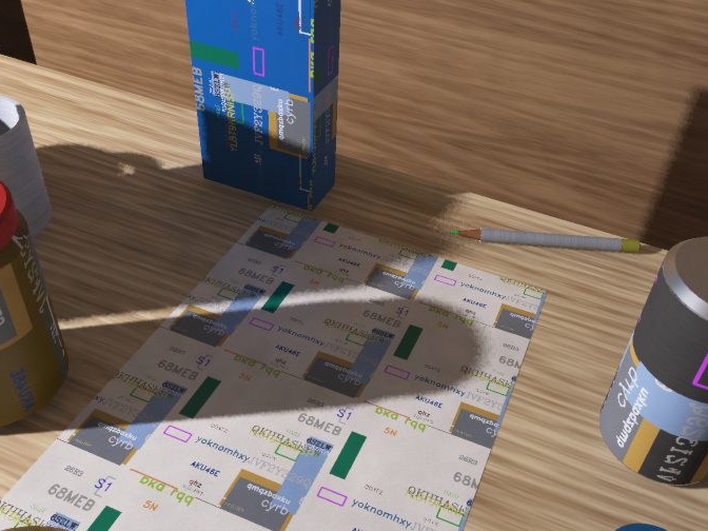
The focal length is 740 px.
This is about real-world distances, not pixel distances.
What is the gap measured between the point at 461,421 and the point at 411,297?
0.10 m

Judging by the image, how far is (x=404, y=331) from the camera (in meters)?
0.46

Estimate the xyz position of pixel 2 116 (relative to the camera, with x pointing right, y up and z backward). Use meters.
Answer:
(-0.234, 0.099, -0.508)

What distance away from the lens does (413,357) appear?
447 mm

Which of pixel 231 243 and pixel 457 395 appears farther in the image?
pixel 231 243

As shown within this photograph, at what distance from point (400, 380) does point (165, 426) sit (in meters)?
0.13

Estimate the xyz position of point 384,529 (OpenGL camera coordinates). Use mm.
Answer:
(15, -129, -362)

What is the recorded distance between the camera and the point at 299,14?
0.46 meters

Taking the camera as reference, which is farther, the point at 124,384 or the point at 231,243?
the point at 231,243

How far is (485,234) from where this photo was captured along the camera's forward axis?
20.77 inches

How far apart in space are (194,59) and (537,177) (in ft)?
1.61

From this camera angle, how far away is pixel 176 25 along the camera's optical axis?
0.97 m

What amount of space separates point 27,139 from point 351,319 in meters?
0.24

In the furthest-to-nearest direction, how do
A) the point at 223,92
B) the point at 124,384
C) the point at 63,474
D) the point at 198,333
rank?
the point at 223,92 → the point at 198,333 → the point at 124,384 → the point at 63,474

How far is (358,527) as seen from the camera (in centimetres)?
36.2

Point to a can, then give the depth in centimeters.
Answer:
(701, 356), 32.4 centimeters

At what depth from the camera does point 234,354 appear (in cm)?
44.3

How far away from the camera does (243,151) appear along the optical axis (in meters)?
0.54

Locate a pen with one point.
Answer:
(552, 239)
